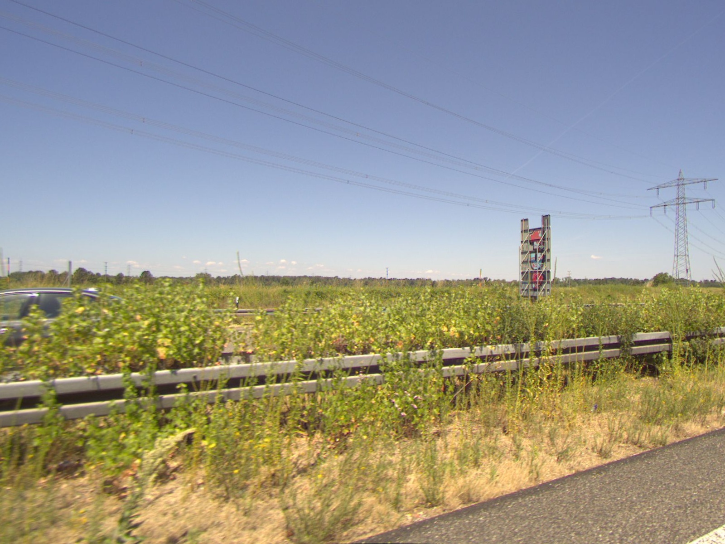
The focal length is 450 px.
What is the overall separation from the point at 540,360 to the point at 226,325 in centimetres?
341

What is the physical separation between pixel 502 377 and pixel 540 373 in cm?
109

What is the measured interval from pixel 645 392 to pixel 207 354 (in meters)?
4.51

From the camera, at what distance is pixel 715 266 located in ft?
29.8

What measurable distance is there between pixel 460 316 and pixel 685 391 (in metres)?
2.73

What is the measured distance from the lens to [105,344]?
3554 millimetres

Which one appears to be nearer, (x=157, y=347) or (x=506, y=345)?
(x=157, y=347)

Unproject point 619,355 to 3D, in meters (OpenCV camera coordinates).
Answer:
(3.85, 1.19, 6.46)

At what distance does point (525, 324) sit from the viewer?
17.4 feet

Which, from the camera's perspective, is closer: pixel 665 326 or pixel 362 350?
pixel 362 350

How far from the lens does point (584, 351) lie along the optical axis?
5.96m

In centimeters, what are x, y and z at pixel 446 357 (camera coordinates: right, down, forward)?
(91, 89, 479)

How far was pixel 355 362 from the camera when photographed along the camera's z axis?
158 inches

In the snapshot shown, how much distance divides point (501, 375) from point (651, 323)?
12.1ft

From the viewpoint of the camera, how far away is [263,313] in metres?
4.26

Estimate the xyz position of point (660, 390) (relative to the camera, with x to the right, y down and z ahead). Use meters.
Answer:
(3.25, 1.24, 4.67)

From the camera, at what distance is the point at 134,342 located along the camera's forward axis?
3.49 metres

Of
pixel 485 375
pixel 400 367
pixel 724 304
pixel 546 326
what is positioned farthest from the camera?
pixel 724 304

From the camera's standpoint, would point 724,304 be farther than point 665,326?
Yes

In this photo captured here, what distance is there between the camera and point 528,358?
4502 millimetres

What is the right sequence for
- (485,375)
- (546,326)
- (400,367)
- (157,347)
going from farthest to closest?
1. (546,326)
2. (485,375)
3. (400,367)
4. (157,347)

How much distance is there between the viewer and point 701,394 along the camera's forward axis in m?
4.88

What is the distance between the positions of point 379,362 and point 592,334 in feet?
10.9
